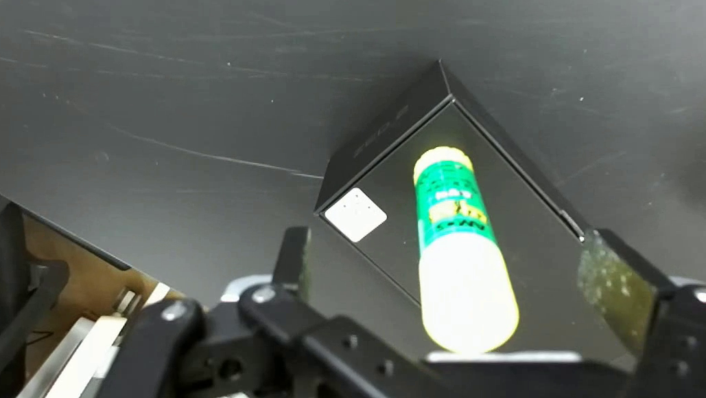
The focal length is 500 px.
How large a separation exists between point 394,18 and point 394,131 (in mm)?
78

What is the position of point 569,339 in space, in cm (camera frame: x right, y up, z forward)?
(13.1, -8.5, 30.7)

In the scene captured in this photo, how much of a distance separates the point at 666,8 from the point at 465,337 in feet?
0.781

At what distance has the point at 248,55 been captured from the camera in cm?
31.8

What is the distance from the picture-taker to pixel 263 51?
0.316 meters

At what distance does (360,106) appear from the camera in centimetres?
32.8

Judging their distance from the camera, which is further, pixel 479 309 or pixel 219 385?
pixel 479 309

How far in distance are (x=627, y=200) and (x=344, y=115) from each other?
203 mm

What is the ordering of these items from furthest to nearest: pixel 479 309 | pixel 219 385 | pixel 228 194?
pixel 228 194 > pixel 479 309 > pixel 219 385

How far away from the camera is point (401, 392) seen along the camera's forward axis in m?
0.078

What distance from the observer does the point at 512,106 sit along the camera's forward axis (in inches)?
12.62

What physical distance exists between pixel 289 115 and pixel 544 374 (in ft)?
0.884

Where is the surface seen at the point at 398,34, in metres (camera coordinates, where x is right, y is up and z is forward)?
(0.028, 0.101, 0.305)

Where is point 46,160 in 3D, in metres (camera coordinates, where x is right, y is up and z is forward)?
(-0.223, 0.028, 0.367)

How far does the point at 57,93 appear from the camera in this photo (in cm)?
34.1

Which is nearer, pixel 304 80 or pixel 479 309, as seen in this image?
pixel 479 309

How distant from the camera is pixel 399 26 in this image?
0.303 meters

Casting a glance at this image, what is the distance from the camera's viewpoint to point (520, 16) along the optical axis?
0.968ft

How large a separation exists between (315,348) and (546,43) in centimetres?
27.2

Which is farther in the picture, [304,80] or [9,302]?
[9,302]

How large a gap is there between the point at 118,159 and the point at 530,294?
0.958 ft

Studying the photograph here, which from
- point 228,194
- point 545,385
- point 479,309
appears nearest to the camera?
point 545,385

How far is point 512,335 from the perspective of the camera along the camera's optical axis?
1.017 ft
